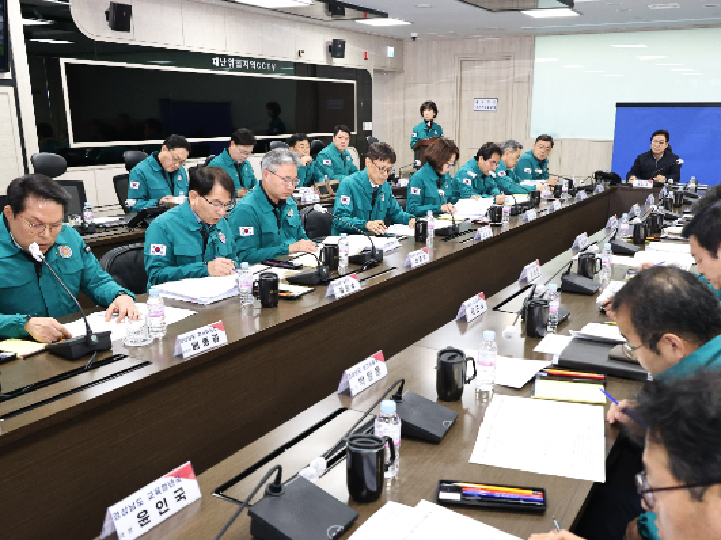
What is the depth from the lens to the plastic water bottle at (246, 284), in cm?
237.5
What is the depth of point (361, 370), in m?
1.700
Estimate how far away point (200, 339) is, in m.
1.889
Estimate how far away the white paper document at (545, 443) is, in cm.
144.8
